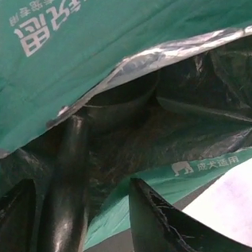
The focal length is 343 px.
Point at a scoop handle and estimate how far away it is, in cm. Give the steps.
Position in the image: (63, 221)
Edge pixels: (40, 216), (88, 220)
Size in pixels = sqrt((88 - 40)**2 + (220 - 216)**2) = 48 px
Real size ~ 2.0 cm
Distance from the camera = focal length * real size / size in pixels = 343 * 2.0 / 48 = 14.3 cm
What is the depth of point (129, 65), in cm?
8.8
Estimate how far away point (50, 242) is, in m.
0.133
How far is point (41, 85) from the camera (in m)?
0.098
